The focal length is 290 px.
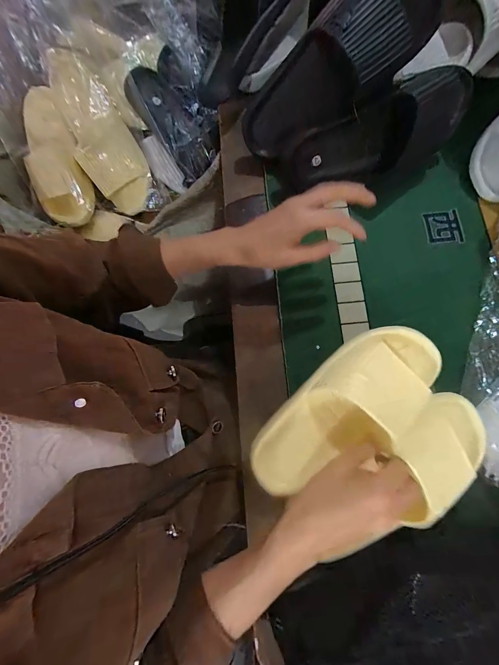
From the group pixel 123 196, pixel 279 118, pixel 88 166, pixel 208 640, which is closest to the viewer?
pixel 208 640

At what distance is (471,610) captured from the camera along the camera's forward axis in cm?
26.7

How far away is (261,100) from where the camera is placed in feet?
1.431

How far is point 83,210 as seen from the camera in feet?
1.778

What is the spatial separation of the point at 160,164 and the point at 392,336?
52.3cm

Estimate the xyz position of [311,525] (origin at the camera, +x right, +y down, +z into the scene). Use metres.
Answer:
(0.056, 0.175, 0.258)

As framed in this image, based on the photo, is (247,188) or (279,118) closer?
(279,118)

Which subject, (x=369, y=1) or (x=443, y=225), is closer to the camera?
(x=369, y=1)

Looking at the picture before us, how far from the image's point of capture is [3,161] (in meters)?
0.526

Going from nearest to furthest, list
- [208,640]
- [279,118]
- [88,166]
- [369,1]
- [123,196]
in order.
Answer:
[208,640] < [369,1] < [279,118] < [88,166] < [123,196]

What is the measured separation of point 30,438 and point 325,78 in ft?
1.605

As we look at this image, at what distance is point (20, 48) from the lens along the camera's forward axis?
50.1 centimetres

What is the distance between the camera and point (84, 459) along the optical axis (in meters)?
0.222

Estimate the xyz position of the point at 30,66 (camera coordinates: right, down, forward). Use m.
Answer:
(-0.395, -0.482, 0.516)

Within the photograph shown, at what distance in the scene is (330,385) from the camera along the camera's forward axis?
11.86 inches

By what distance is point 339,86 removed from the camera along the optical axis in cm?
35.3

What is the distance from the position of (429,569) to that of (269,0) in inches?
31.68

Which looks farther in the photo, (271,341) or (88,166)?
(88,166)

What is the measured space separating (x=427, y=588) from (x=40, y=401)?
0.397 m

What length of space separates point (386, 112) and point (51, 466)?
0.512 metres

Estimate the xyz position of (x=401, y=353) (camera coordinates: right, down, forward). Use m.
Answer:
(0.180, 0.024, 0.337)

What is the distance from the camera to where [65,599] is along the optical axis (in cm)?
18.1

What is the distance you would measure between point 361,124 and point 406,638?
22.57 inches
